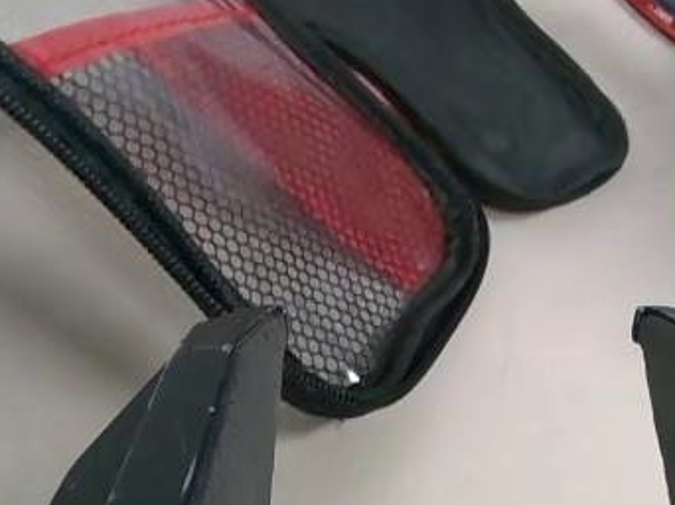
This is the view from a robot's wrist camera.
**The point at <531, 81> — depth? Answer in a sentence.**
The distance between the camera and the point at <531, 81> comes out to 32.3 centimetres.

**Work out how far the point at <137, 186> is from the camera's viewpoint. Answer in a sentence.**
From the look of it, the point at <137, 186> is 13.9 centimetres from the camera.

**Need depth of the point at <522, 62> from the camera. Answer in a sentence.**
The z-distance from the camera to the point at <522, 62> is 33.2 centimetres.

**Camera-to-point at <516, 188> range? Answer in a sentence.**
The distance between the lens and the point at <516, 188> is 26.9 centimetres.

